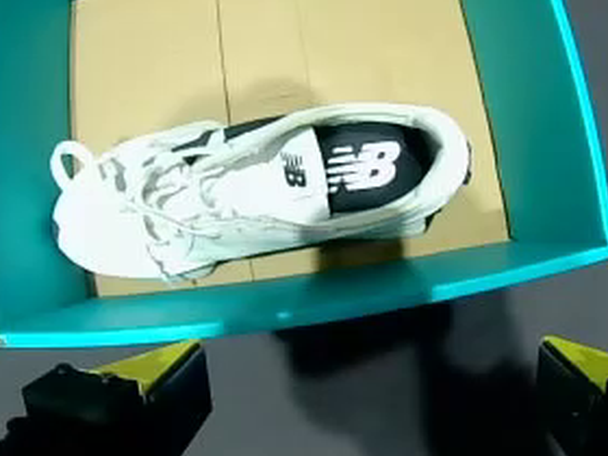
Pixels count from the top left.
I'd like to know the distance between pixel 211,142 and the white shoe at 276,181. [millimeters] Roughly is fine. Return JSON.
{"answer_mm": 54}
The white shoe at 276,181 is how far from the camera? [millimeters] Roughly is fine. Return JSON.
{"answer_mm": 263}
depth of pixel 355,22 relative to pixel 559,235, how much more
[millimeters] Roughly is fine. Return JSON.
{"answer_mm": 84}
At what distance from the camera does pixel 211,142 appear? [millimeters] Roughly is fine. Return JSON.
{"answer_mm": 282}
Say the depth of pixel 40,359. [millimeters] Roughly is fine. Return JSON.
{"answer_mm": 366}
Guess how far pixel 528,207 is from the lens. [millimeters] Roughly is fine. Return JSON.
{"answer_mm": 309}
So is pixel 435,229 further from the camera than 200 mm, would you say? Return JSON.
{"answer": true}
